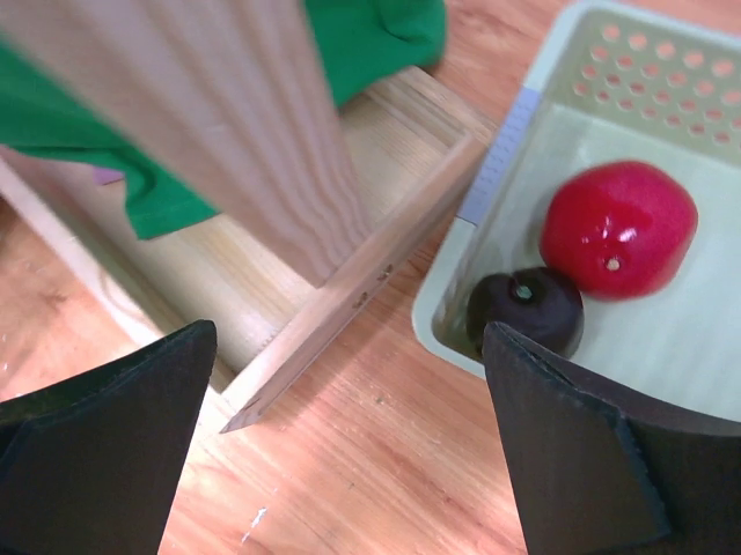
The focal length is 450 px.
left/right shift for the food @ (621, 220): right by 13.4 centimetres
